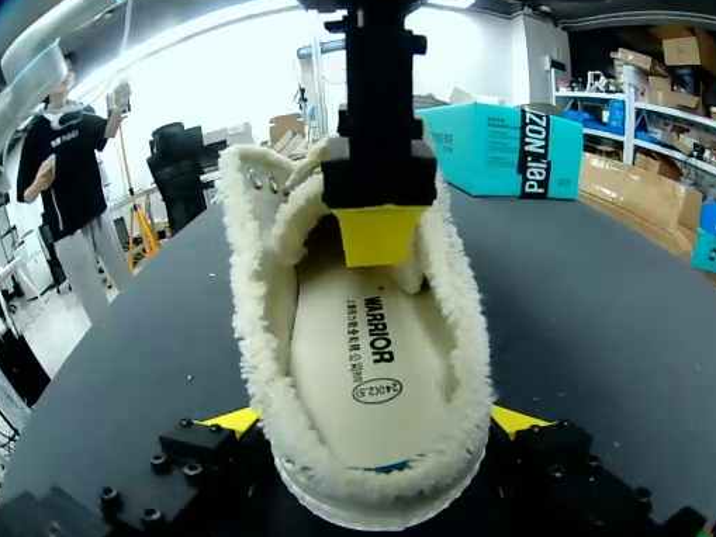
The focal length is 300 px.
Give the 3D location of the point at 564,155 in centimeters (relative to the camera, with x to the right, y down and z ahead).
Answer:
(34.0, -19.9, 38.0)

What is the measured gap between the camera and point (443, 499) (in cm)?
5.8

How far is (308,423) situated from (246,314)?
3.6 centimetres

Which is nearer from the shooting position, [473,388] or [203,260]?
[473,388]

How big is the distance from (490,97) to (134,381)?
3.591 meters

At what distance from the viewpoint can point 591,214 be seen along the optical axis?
1.177 feet

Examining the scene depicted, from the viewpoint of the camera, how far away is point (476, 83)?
8.553ft

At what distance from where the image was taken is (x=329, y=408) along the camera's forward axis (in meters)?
0.076

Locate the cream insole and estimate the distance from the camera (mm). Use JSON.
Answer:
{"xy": [362, 343], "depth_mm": 96}

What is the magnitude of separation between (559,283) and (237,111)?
3483 mm

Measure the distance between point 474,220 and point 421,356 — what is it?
275 millimetres

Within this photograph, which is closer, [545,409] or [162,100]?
[545,409]

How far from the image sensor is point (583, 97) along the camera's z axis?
190.8cm

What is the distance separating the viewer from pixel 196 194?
1.594 metres

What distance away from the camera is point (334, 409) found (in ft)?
0.249

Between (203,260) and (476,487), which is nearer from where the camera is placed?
(476,487)

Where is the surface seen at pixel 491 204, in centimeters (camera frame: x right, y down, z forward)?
(18.7, -9.3, 38.0)

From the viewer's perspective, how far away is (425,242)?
98mm
